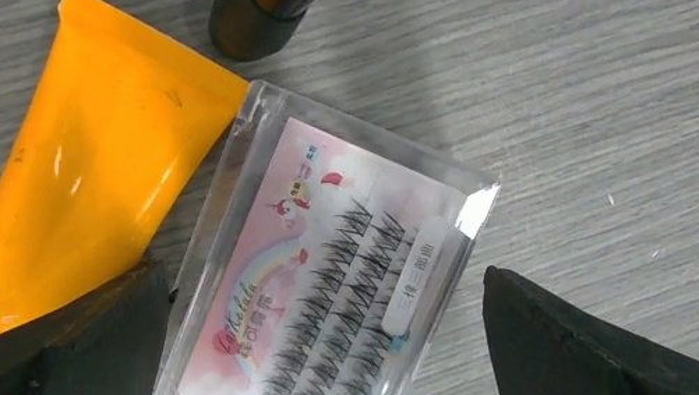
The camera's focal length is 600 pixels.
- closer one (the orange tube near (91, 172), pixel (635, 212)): The orange tube near (91, 172).
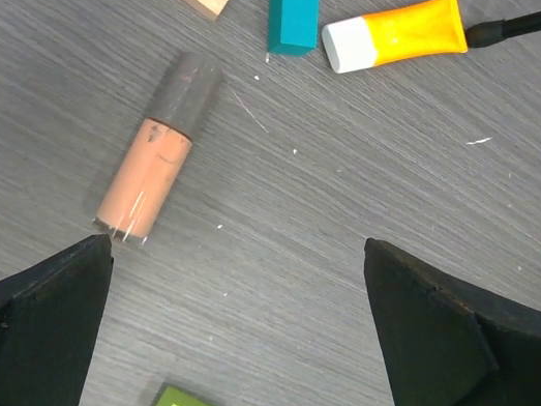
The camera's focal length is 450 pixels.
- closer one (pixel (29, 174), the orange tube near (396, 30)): Pixel (29, 174).
